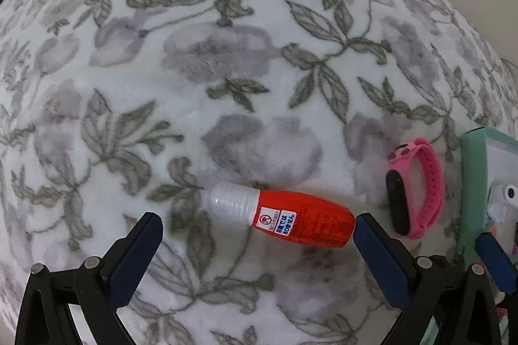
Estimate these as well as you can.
The depth of the red bottle is 0.104 m.
The depth of the floral blanket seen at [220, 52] is 0.135 m.
A grasp on the red bottle requires a jaw opening of about 0.024 m.
